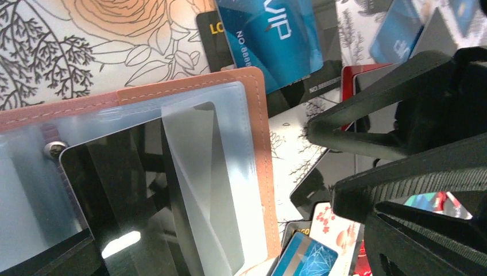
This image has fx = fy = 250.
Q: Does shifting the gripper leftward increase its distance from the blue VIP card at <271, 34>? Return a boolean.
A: True
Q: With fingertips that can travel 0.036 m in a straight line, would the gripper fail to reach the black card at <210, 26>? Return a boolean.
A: True
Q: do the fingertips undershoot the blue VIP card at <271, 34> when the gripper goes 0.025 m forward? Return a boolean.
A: True
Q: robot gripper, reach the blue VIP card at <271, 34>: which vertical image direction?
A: Up
